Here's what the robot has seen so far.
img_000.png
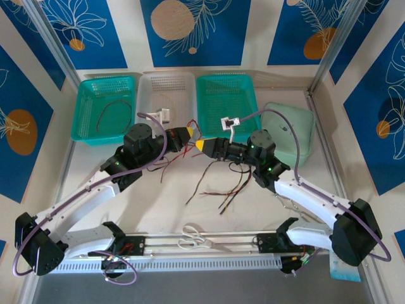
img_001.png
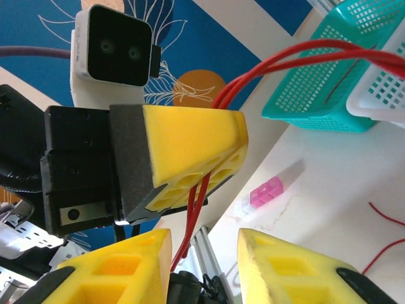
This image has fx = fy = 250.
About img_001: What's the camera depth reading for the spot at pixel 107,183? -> 13.8 cm
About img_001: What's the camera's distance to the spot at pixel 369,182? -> 39.1 cm
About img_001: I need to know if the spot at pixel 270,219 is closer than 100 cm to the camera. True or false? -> true
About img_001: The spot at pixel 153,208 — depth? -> 12.2 cm
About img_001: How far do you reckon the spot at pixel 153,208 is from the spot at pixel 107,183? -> 3.5 cm
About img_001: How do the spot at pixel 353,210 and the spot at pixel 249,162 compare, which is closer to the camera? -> the spot at pixel 353,210
